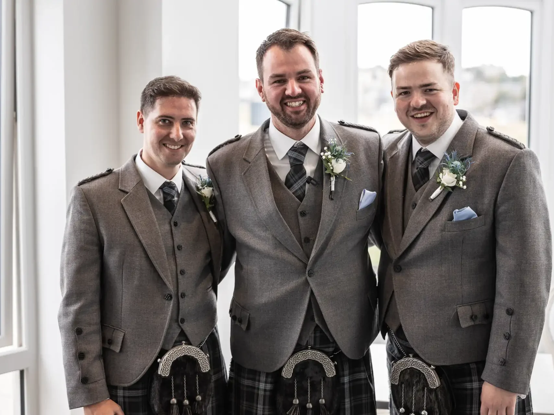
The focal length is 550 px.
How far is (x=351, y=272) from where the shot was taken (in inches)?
71.0

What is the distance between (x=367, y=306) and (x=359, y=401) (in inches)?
12.6

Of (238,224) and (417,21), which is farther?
(417,21)

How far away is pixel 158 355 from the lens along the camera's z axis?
1.75 meters

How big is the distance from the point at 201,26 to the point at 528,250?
1852mm

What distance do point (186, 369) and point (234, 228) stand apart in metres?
0.48

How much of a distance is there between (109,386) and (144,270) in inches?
15.1

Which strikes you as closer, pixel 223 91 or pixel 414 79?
pixel 414 79

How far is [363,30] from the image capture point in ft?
11.7

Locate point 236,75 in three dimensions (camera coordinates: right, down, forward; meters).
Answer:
(-0.21, -0.69, 2.88)

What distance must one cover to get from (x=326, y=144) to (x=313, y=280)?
1.50 feet

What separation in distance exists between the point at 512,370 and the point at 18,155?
207 centimetres

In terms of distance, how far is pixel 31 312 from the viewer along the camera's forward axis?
2403 millimetres

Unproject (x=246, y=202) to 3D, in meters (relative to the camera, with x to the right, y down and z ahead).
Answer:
(-0.10, -0.02, 1.82)

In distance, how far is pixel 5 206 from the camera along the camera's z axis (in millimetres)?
2356

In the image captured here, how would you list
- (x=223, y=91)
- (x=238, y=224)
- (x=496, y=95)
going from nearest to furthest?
(x=238, y=224) < (x=223, y=91) < (x=496, y=95)

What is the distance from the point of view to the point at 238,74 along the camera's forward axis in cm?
290

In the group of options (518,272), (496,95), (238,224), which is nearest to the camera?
(518,272)

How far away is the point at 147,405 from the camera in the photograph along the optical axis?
5.78 ft

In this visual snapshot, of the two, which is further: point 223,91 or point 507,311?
point 223,91

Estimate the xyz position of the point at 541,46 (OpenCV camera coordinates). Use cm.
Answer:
(167, -102, 341)

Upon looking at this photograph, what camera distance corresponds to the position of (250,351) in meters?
1.84

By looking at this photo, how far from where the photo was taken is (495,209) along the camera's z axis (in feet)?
5.31
